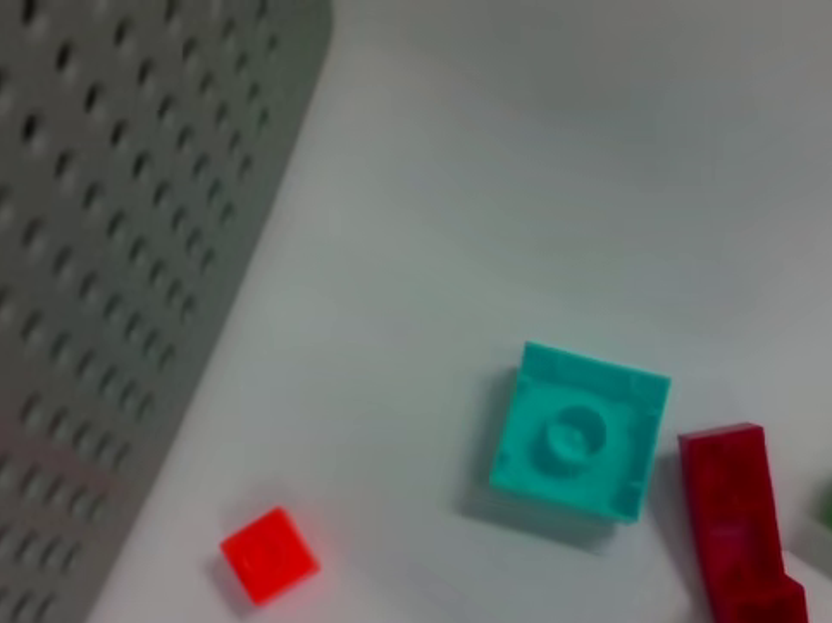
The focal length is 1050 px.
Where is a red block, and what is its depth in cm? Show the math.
Location: (760, 615)
Opposite edges: (700, 559), (780, 539)
Size in pixels = √((780 - 700)² + (559 - 539)²) = 82 px
True size ≈ 1.6 cm
Depth = focal length · true size / size in pixels = 1050 · 1.6 / 82 = 20.5 cm
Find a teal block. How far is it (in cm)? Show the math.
Location: (581, 431)
Opposite edges: (508, 413), (653, 452)
Size in pixels = √((653 - 508)² + (452 - 413)²) = 150 px
True size ≈ 3.1 cm
Depth = focal length · true size / size in pixels = 1050 · 3.1 / 150 = 21.7 cm
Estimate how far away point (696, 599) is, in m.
0.221
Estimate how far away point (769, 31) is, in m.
0.242
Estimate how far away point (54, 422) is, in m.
0.163
